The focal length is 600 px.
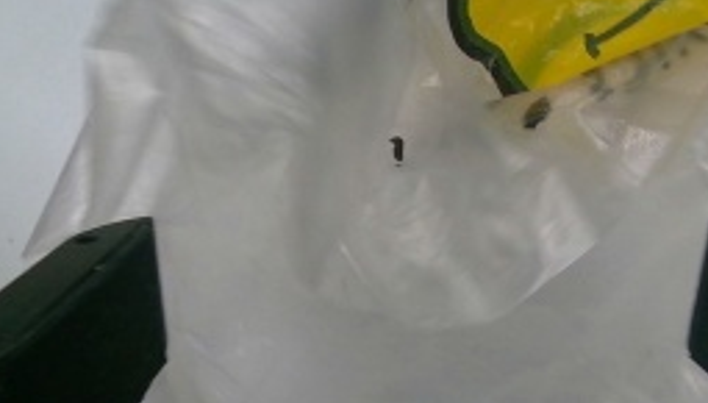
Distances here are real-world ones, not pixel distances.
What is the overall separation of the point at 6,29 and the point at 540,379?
0.231 metres

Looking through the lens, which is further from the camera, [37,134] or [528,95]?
[37,134]

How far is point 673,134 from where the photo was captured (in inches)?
6.97

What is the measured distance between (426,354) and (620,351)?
5.3 cm

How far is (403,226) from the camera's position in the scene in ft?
0.604

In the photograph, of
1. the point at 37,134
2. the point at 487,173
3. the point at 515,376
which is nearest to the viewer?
the point at 515,376

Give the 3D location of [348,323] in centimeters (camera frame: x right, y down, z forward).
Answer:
(-0.1, 3.6, 17.5)

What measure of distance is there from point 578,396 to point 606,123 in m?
0.082

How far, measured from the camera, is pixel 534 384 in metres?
0.160

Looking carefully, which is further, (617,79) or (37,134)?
(37,134)

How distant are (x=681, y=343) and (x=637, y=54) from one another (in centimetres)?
8.9

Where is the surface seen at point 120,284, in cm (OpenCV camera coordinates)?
(-3.3, 1.2, 8.6)

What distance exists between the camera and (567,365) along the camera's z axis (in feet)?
0.527

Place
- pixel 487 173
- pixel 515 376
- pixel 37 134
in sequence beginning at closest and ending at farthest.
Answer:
pixel 515 376 < pixel 487 173 < pixel 37 134

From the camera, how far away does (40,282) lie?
0.254 ft

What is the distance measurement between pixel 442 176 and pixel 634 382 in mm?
80

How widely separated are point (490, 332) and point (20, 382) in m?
0.127

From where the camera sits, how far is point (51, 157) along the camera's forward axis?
0.709ft

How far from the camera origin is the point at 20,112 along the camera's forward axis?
225mm

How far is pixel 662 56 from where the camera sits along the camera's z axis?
18.6 centimetres

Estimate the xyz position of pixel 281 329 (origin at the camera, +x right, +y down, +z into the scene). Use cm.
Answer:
(-2.1, 3.8, 17.7)

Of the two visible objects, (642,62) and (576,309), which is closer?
(576,309)

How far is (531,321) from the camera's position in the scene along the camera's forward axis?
165mm
